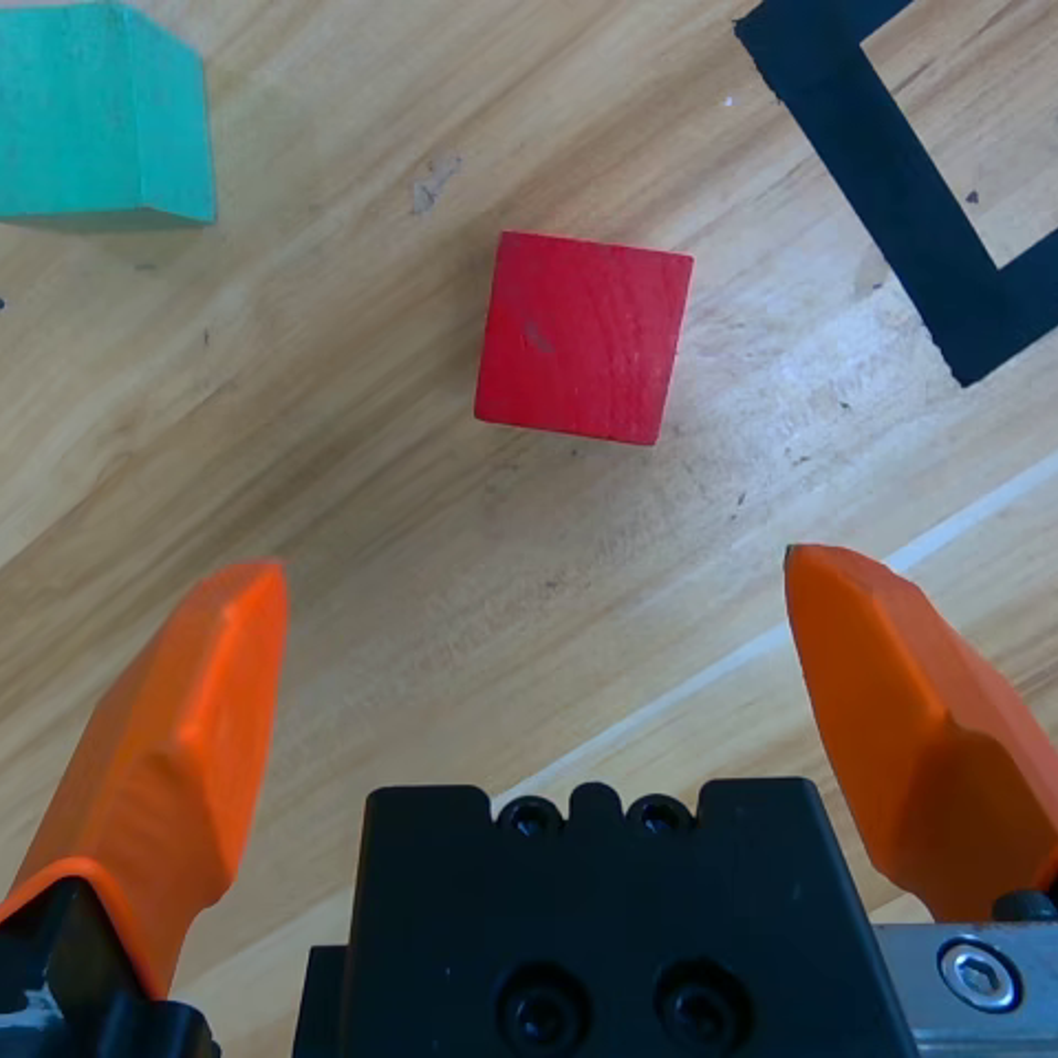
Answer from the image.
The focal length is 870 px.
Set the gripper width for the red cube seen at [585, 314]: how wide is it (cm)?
about 3.9 cm
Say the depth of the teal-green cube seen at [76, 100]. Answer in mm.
about 178 mm
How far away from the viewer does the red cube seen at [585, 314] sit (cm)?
about 17.9 cm
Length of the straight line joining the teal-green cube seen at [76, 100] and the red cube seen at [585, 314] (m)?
about 0.114 m
